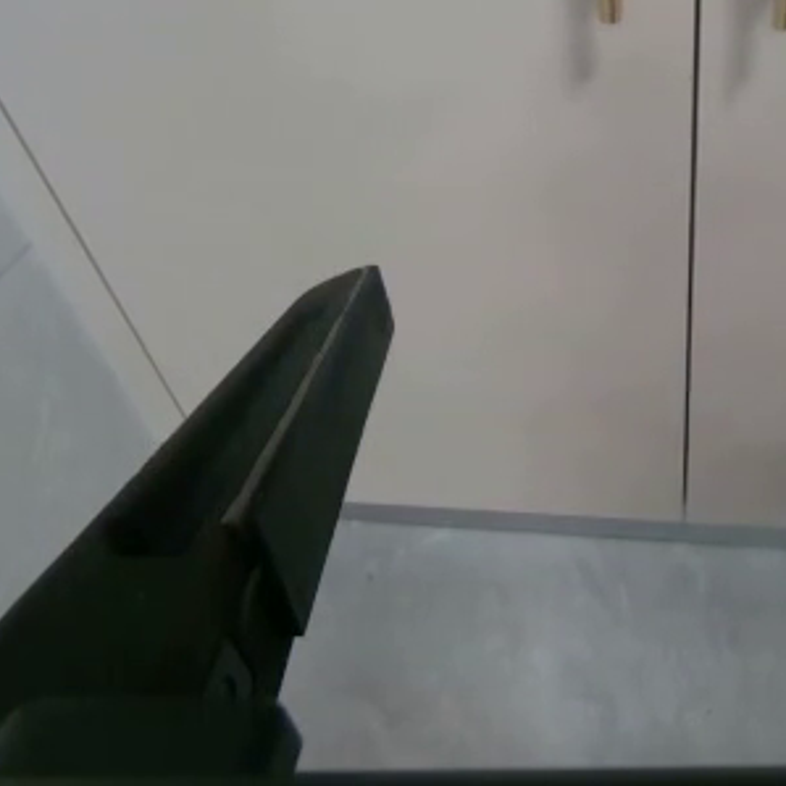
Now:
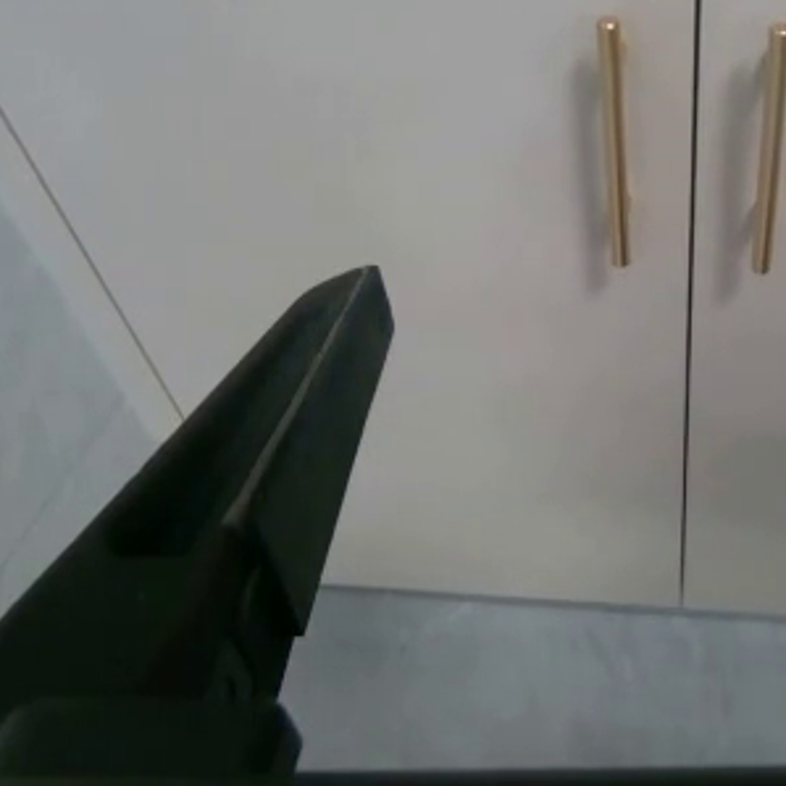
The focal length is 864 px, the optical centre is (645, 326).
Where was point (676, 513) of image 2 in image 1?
[679, 397]
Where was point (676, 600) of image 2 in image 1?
[678, 514]
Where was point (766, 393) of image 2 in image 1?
[784, 227]
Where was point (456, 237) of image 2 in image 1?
[412, 8]
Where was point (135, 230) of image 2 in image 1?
[28, 11]
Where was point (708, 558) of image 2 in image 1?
[715, 457]
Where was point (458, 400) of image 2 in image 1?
[423, 246]
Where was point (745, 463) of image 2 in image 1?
[759, 327]
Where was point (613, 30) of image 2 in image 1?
out of view
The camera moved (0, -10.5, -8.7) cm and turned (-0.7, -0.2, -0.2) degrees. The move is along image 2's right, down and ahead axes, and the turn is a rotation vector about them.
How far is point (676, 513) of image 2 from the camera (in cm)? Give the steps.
Same point in image 1: (679, 397)
Lens distortion: small
With the camera's turn undone = (679, 397) rotated by (0.7, 0.2, 0.2) degrees = (682, 387)
Shift in y = 387 - 513 = -126 px
Pixels from centre = 387 - 326 = 61 px
Depth = (focal length × move down - pixels from centre × move ahead) / shift = (864 × (-10.5) - 61 × (-8.7)) / (-126) = (-9072 - (-530.7)) / (-126) = -8541.3 / (-126) = 67.8 cm
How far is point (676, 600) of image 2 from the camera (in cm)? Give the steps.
Same point in image 1: (678, 514)
Lens distortion: small
With the camera's turn undone = (678, 514) rotated by (0.7, 0.2, 0.2) degrees = (680, 503)
Shift in y = 503 - 600 = -97 px
Pixels from centre = 503 - 326 = 177 px
Depth = (focal length × move down - pixels from centre × move ahead) / shift = (864 × (-10.5) - 177 × (-8.7)) / (-97) = (-9072 - (-1539.9)) / (-97) = -7532.1 / (-97) = 77.7 cm
